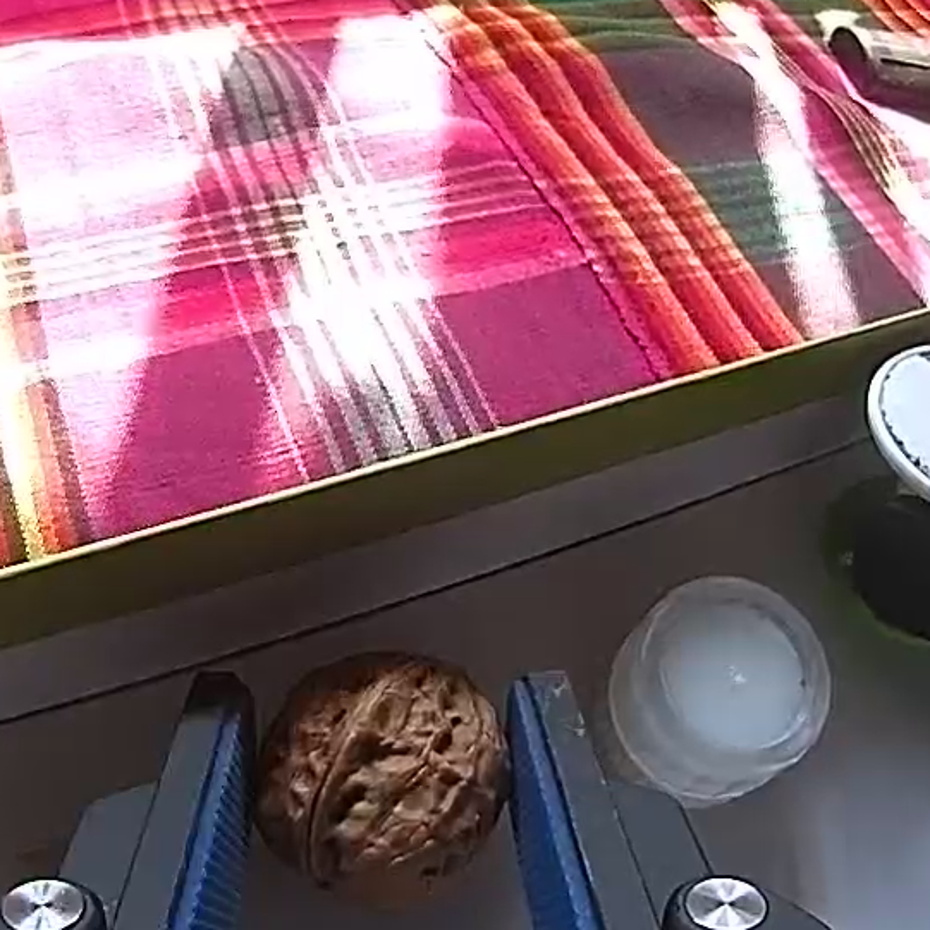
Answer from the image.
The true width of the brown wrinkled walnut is 2.6 centimeters.
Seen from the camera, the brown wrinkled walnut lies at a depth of 10.6 centimeters.
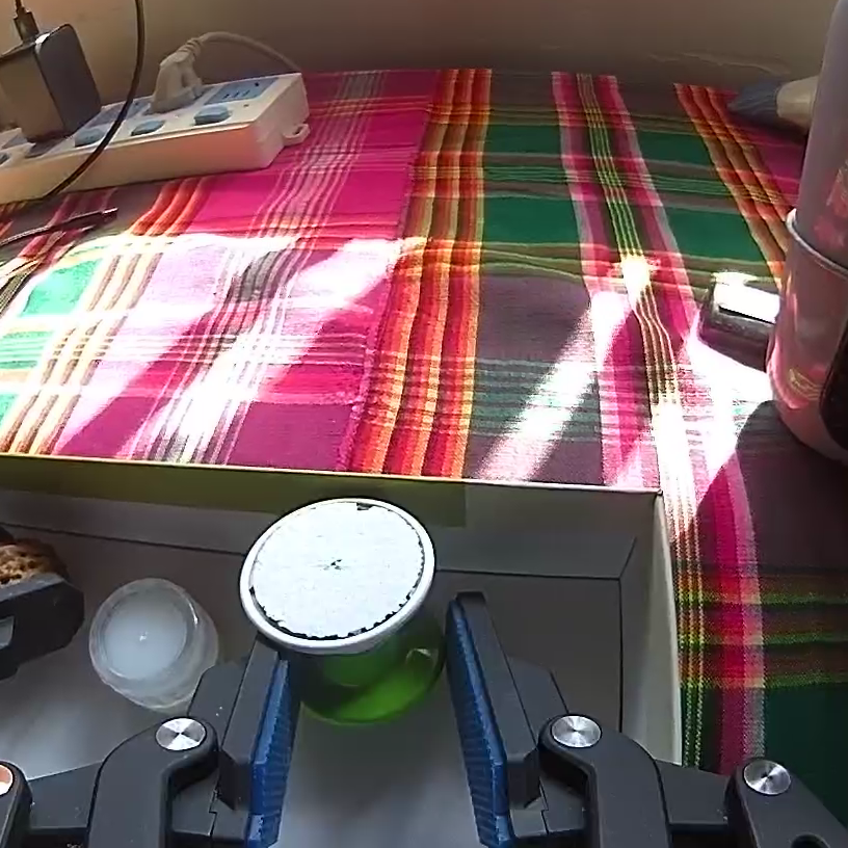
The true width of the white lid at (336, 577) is 3.4 centimeters.
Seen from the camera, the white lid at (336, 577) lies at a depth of 10.8 centimeters.
